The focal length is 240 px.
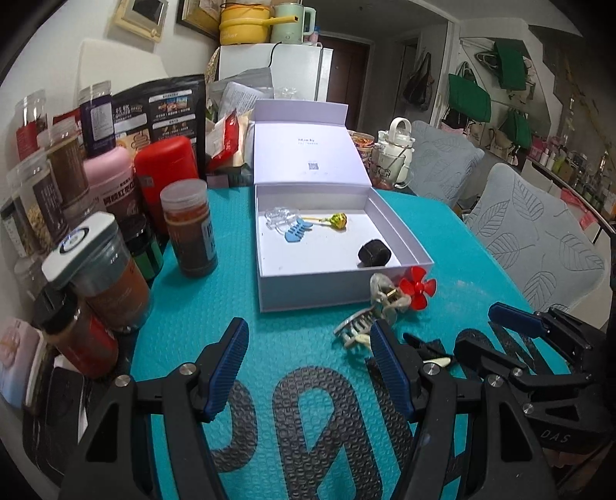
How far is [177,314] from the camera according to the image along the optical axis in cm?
24.9

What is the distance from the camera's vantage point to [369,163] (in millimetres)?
588

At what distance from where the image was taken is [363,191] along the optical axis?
1.434 feet

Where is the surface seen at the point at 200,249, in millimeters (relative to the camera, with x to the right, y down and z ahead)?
(-130, -13, 270)

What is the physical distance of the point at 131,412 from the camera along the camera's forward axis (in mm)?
47

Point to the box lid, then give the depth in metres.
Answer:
(310, 153), 0.444 metres

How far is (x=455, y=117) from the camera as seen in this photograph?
55.39 inches

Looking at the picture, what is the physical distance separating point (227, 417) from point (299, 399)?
7.0cm

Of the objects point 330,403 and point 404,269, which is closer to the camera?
point 330,403

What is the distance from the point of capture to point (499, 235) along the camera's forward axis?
1.533 ft

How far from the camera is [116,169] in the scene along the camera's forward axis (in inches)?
9.43

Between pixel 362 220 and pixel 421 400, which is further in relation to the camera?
pixel 362 220

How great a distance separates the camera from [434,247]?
40.4 cm

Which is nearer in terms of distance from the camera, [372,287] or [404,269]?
[372,287]

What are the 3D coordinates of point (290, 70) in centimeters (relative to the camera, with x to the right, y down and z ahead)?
(-6.9, -84.5, 80.1)

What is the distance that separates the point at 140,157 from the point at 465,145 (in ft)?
3.203

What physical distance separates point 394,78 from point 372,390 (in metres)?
3.500

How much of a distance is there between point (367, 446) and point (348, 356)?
101 millimetres
